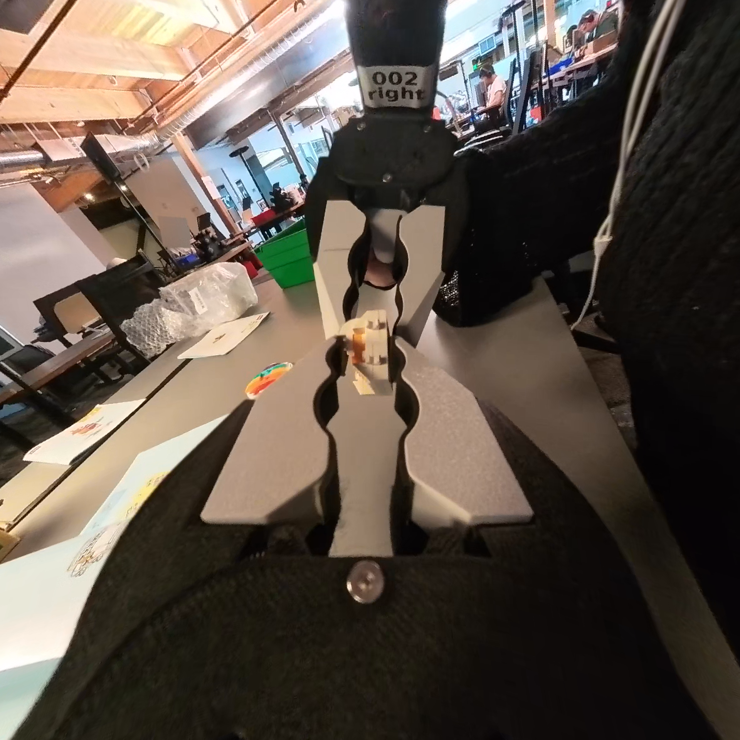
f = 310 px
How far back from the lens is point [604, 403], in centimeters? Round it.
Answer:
Close to 18 centimeters.
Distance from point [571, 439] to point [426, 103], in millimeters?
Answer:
About 209 millimeters, straight-line.
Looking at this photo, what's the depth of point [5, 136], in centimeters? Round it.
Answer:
I'd say 422 centimeters.
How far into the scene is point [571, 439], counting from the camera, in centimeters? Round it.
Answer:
Point [571, 439] sits about 17 centimeters away.
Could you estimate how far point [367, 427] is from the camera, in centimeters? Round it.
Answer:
Its depth is about 25 centimeters.
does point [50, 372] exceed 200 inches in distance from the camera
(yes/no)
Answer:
No.
